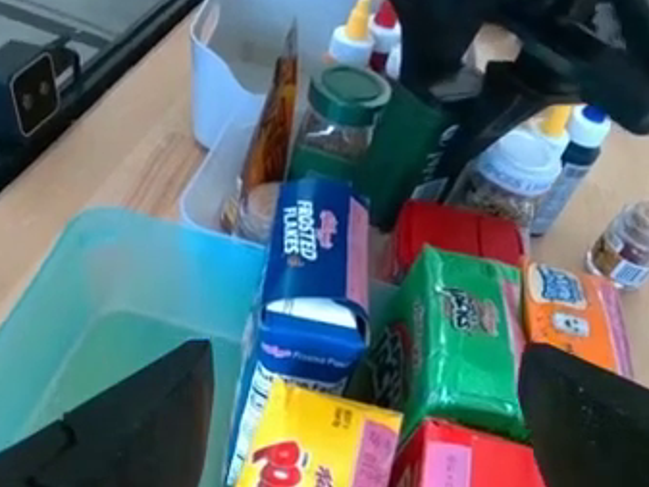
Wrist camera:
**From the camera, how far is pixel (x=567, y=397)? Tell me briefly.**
Its depth is about 3.5 inches.

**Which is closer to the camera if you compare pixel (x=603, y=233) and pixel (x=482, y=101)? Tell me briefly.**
That would be pixel (x=482, y=101).

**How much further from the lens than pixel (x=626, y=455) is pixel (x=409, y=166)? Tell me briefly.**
9.6 inches behind.

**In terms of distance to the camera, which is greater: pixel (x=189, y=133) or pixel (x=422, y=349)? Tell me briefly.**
Pixel (x=189, y=133) is the farther one.

